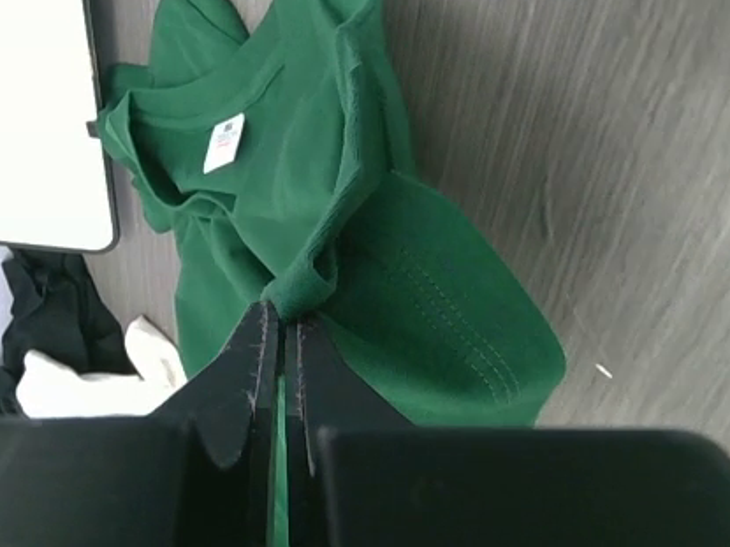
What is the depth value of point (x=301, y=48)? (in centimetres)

The camera is 34.3 cm from point (x=301, y=48).

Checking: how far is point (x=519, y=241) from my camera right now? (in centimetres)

33.3 cm.

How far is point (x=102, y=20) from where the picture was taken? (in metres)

0.453 m or so.

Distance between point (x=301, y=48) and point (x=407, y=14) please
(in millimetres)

Somewhere around 59 mm.

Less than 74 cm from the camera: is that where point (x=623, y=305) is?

Yes

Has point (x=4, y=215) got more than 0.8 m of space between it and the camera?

No

